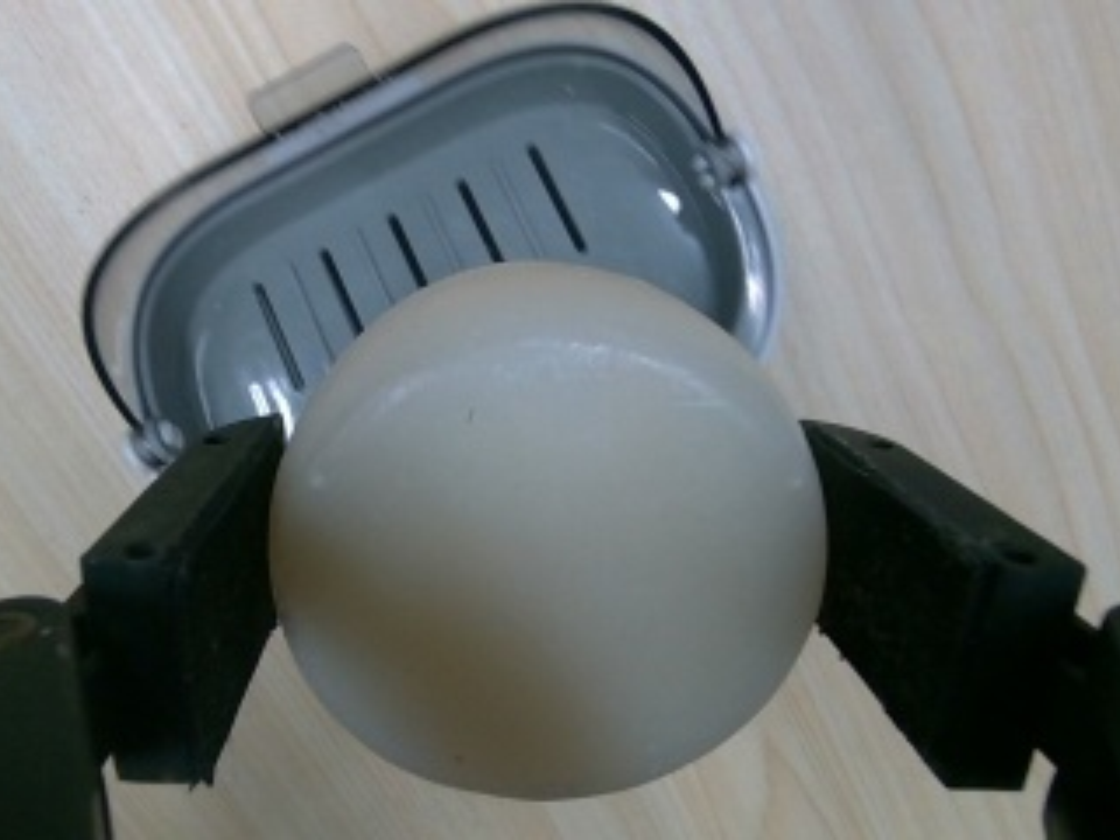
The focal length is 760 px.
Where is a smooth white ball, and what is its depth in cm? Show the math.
Pixel: (547, 505)
Edge pixels: (274, 530), (824, 530)
Size in the image = 824 - 274 = 550 px
Actual size ~ 5.8 cm
Depth = focal length * actual size / size in the image = 760 * 5.8 / 550 = 8.0 cm
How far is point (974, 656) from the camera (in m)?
0.068
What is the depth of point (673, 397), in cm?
7.2
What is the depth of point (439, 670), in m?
0.080
